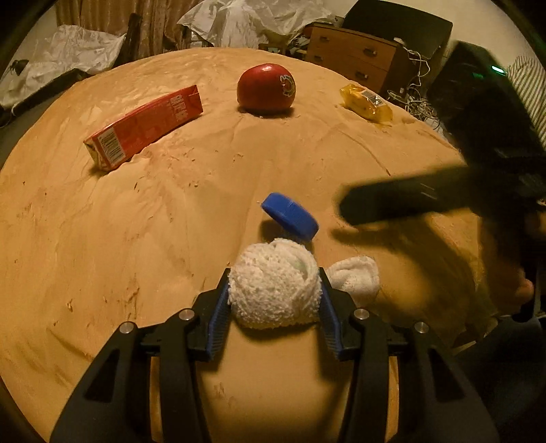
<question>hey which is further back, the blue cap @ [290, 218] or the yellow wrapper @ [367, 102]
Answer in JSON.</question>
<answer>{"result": "yellow wrapper"}</answer>
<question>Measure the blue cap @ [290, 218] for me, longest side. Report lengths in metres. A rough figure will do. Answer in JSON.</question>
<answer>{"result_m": 0.04}</answer>
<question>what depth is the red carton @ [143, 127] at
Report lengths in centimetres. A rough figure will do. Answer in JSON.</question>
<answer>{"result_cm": 15}</answer>
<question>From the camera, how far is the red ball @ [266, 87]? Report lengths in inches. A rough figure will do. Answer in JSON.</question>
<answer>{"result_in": 8}</answer>
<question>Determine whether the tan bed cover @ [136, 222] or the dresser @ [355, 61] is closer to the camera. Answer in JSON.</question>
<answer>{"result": "tan bed cover"}</answer>
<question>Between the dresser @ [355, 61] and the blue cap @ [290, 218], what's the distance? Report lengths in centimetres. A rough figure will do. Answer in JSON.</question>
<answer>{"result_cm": 151}</answer>
